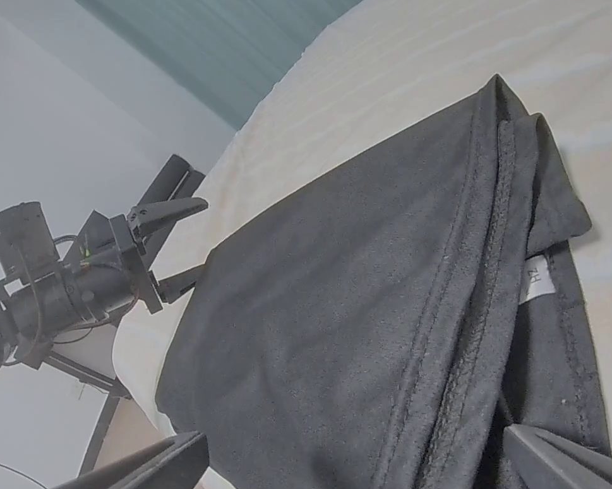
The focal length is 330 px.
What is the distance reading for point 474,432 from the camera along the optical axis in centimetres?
8.1

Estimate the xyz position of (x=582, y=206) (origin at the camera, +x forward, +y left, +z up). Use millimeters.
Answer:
(99, -105, 17)

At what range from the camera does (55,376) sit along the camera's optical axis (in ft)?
6.386

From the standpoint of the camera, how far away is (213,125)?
7.838ft

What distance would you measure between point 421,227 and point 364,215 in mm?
44

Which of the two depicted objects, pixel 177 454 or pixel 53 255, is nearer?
pixel 177 454

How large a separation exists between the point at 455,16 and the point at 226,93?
214.9 centimetres

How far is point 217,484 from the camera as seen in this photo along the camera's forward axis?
182mm

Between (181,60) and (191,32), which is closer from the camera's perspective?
(191,32)

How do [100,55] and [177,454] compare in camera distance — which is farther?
[100,55]

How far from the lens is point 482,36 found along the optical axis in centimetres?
26.3

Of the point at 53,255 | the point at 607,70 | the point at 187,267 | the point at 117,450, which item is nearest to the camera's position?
the point at 607,70

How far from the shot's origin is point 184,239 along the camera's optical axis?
653mm

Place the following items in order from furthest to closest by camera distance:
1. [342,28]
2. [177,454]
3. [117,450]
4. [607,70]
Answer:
[117,450], [342,28], [607,70], [177,454]

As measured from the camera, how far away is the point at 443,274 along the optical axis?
0.120m

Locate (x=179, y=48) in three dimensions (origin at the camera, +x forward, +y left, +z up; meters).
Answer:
(1.970, 0.859, 1.304)

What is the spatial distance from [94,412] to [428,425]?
2832 mm

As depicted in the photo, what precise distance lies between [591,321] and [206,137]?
8.365 feet

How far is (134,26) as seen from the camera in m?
1.899

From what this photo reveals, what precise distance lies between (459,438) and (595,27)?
11.00 inches

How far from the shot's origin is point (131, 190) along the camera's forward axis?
2.331 metres

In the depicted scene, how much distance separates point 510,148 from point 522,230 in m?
0.045

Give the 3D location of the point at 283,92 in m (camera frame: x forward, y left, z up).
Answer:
(0.867, 0.066, 0.417)
